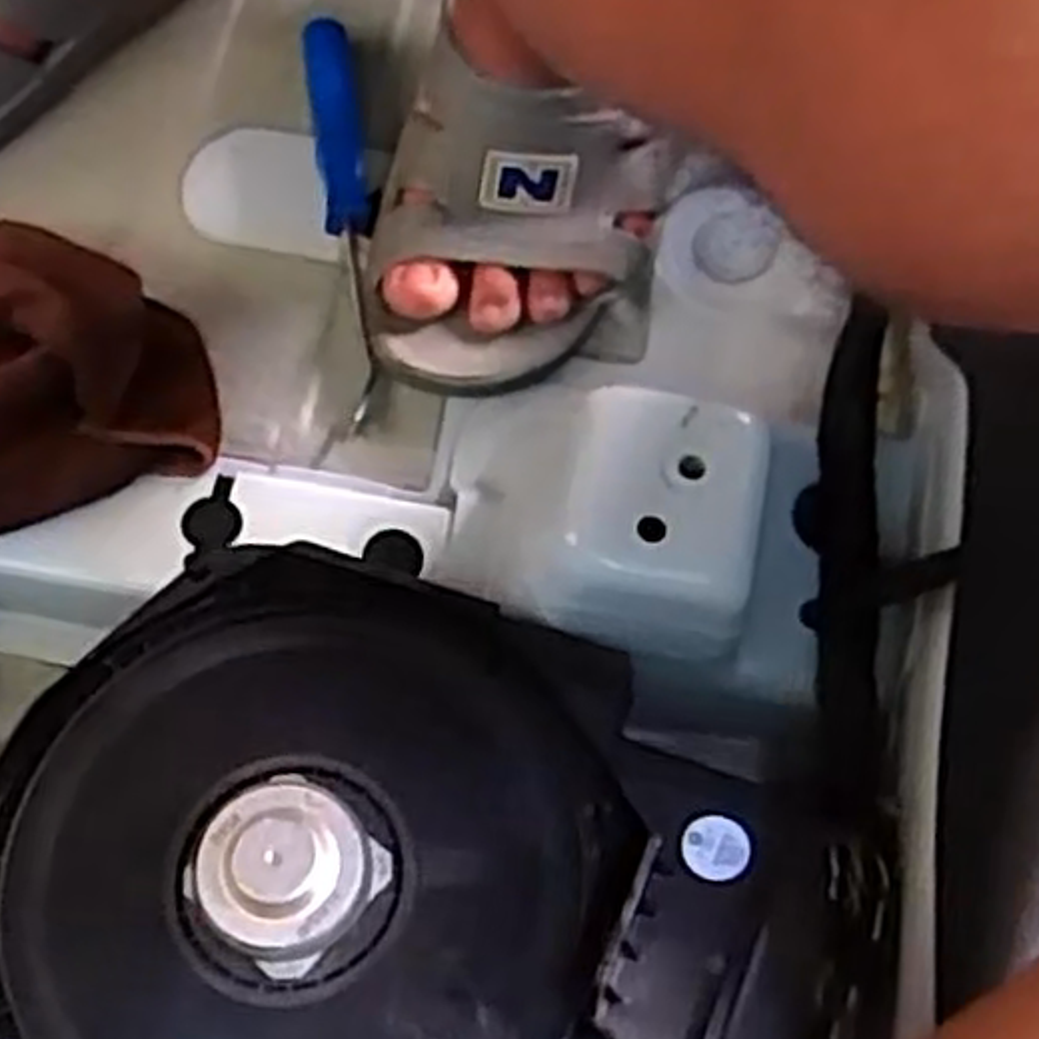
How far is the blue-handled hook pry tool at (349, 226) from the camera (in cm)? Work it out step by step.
Edge pixels: (323, 17), (373, 410)
True size parallel to the image plane ≈ 17.7 cm
Size in the image = √((373 − 323)² + (410 − 17)²) = 396 px
Focal length ≈ 1340 px
Distance = focal length × true size ÷ size in the image = 1340 × 17.7 ÷ 396 = 59.9 cm
